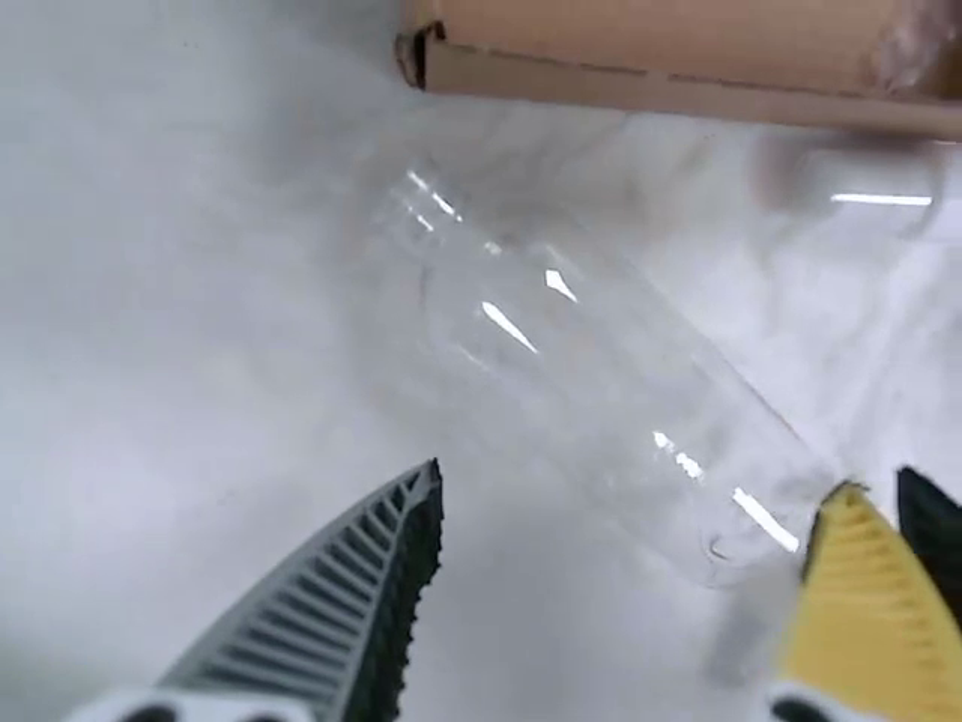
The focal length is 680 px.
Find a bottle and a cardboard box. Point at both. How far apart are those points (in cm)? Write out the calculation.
Bottle: pixel (559, 345), depth ≈ 16.6 cm
Cardboard box: pixel (762, 60), depth ≈ 15.4 cm
Offset across the image ≈ 7.8 cm
Depth offset = 16.6 − 15.4 = 1.2 cm
Distance = √(offset across the image² + depth offset²) = √(7.8² + 1.2²) = 7.9 cm
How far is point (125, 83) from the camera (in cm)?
14.2
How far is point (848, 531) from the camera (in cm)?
9.7
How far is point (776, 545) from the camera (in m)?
0.186
